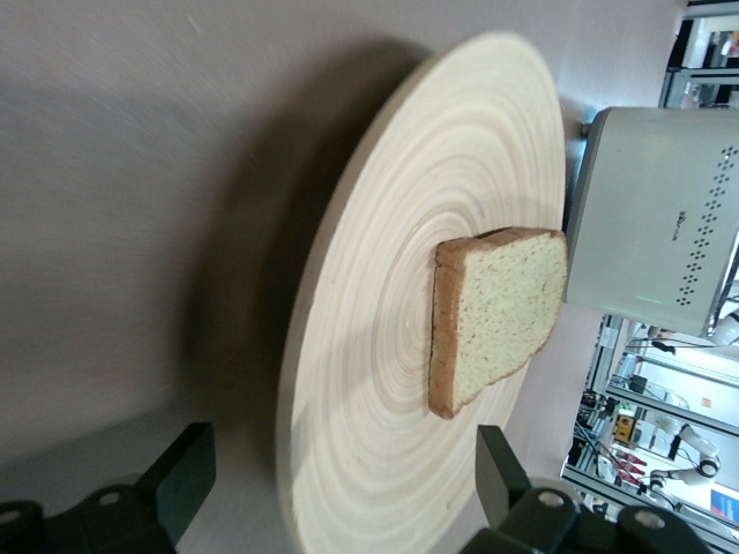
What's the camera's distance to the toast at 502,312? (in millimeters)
285 mm

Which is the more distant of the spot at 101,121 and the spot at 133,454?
the spot at 133,454

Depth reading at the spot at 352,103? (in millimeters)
189 mm

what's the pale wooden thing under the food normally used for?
It's normally used for serving or cutting food on.

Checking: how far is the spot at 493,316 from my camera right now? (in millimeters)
278 mm

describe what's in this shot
A slice of bread sits on a round wooden board beside a white appliance with a dotted pattern, with black gripper fingers at the edge and a lab with robot arms in the background.

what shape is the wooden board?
Round and flat

